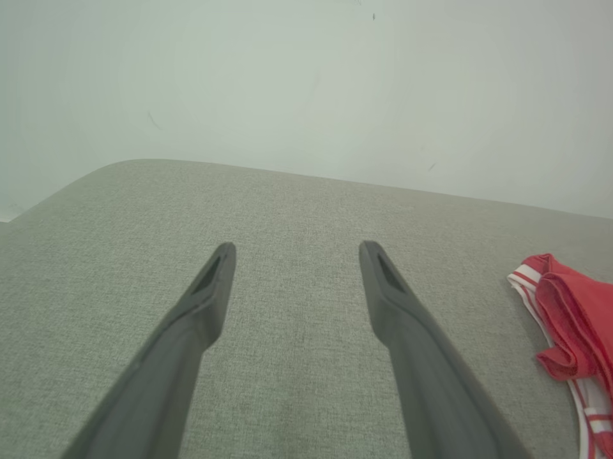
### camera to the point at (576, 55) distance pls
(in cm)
It's 56.0 cm away.

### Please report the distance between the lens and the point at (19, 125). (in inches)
About 24.4 in from the camera.

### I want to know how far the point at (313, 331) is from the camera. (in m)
Depth: 0.223 m.

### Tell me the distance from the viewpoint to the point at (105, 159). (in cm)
The depth is 65.5 cm.

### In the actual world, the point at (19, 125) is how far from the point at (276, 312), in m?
That's roughly 0.763 m.

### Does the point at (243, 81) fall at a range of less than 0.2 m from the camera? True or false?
False

